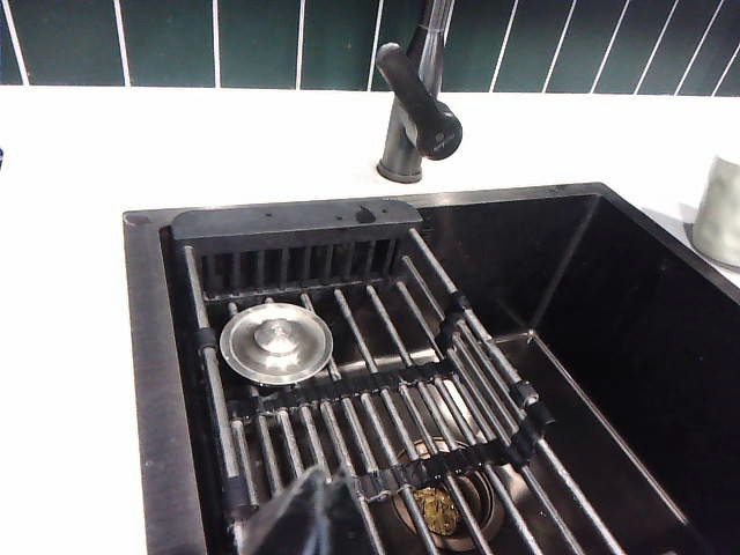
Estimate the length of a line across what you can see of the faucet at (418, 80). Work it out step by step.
Real size ≈ 13.9 cm
Edge pixels: (418, 27), (420, 178)
Apparent size = √((420 - 418)² + (178 - 27)²) = 151 px
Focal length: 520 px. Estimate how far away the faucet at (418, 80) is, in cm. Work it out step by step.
Distance from the camera = focal length × real size / apparent size = 520 × 13.9 / 151 = 47.9 cm
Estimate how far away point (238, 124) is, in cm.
51.7
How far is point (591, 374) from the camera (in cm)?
60.4
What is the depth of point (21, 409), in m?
0.272
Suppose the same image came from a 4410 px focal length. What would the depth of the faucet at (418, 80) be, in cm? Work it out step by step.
Distance from the camera = focal length × real size / apparent size = 4410 × 13.9 / 151 = 406.0 cm
